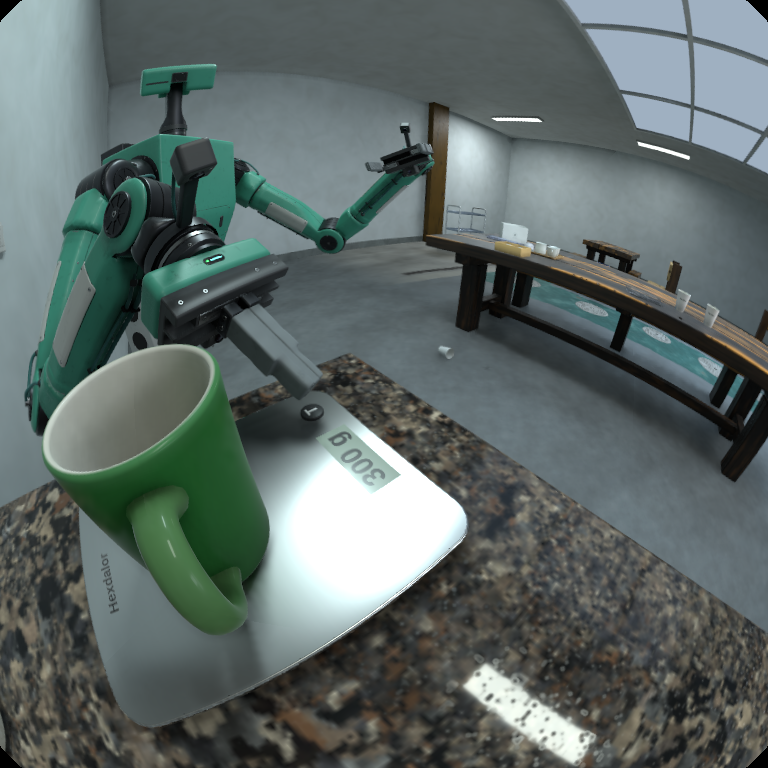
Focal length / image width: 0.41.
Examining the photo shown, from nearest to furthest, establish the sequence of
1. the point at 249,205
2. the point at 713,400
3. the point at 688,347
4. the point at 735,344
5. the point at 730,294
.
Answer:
the point at 249,205
the point at 735,344
the point at 713,400
the point at 688,347
the point at 730,294

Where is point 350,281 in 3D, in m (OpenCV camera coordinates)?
(-0.403, -1.232, 3.678)

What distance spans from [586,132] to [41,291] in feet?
27.637

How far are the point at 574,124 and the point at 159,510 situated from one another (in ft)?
25.472

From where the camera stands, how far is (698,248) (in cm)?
426.7

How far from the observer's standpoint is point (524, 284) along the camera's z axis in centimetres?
299.4

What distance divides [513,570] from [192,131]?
5.100 metres

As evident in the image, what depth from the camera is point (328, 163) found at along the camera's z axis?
14.192 feet

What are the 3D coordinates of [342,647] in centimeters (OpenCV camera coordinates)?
(-2.0, 12.6, 11.5)

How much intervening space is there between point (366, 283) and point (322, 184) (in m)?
2.416

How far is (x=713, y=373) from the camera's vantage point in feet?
7.304

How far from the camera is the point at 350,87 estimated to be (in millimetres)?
3705

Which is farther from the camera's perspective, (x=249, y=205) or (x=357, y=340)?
(x=357, y=340)

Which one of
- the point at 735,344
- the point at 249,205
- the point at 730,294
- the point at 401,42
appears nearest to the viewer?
the point at 249,205

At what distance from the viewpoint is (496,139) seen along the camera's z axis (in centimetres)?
638.5

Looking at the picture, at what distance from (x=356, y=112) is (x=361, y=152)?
783 millimetres

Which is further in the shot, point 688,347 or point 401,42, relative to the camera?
point 688,347

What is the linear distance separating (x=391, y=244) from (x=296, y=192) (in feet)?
7.595

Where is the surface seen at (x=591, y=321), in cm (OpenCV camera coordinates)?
(235.2, -70.8, 303.1)

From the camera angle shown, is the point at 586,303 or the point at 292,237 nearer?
the point at 586,303

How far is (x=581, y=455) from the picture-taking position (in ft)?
4.616

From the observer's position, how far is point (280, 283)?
3652 millimetres

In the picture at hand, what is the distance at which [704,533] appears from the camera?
880 mm
